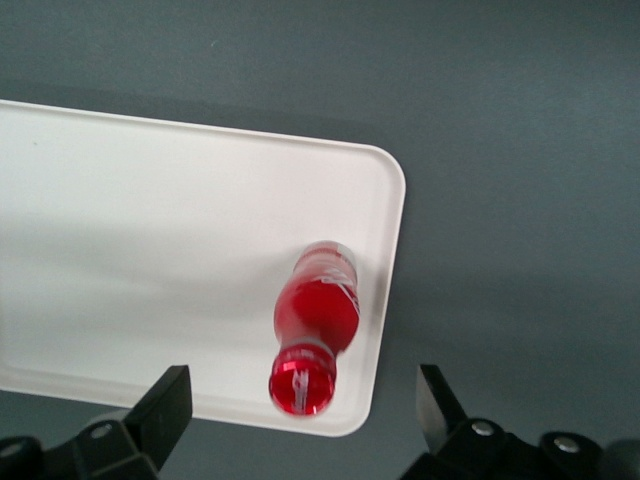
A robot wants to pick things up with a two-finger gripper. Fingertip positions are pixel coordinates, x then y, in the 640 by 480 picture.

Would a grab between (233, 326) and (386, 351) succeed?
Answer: Yes

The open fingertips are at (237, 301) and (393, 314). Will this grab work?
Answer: No

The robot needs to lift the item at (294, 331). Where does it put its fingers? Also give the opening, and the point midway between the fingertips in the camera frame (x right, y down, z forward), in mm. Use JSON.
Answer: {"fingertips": [[258, 334], [360, 346]], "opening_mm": 50, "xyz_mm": [-8, 49, 188]}

